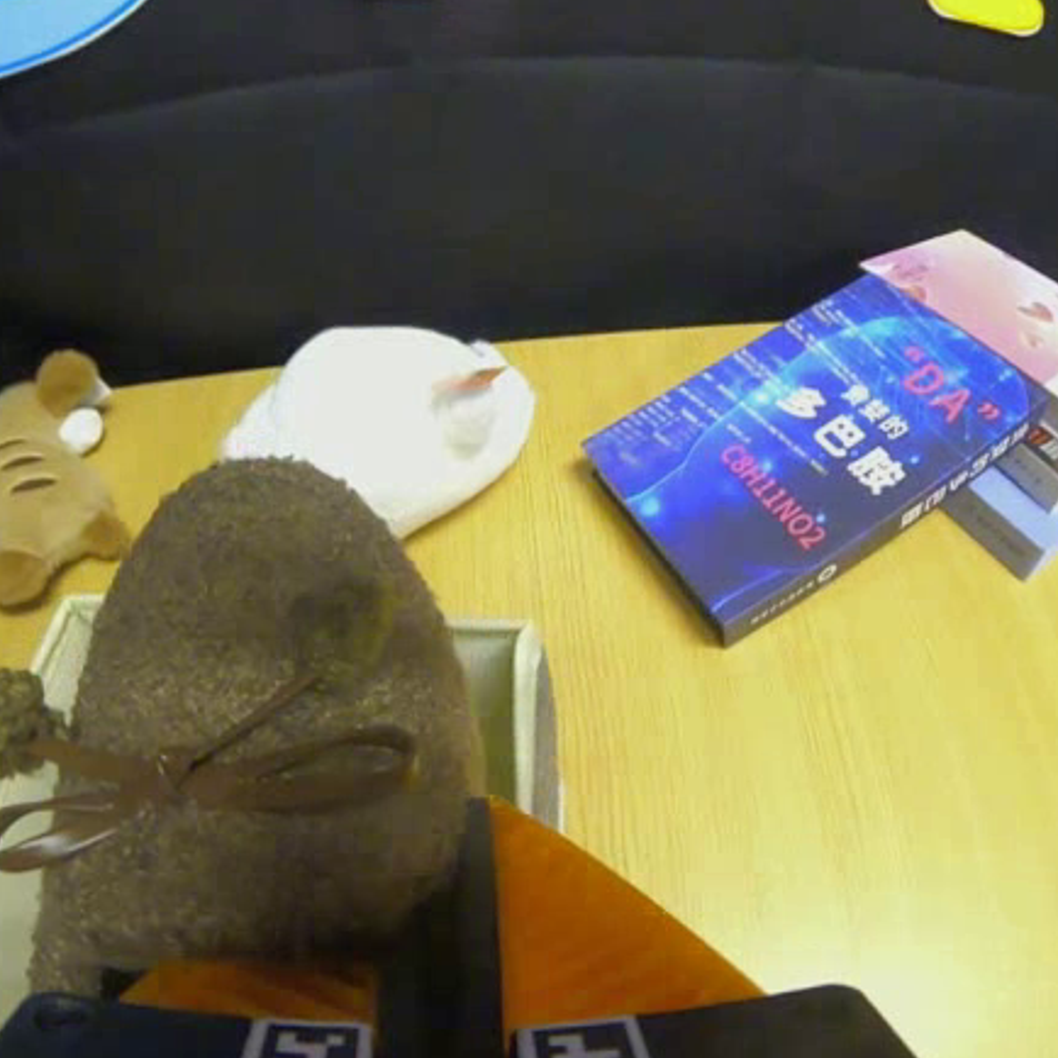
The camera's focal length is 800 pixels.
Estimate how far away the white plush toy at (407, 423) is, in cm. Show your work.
Physical span: about 14.7 cm
Edges: (284, 369), (504, 467)
Apparent span = sqrt((504 - 284)^2 + (467 - 369)^2) = 241 px
Depth = focal length * physical span / apparent span = 800 * 14.7 / 241 = 48.8 cm
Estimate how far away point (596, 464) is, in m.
0.50
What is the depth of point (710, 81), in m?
0.55
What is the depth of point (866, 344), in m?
0.48
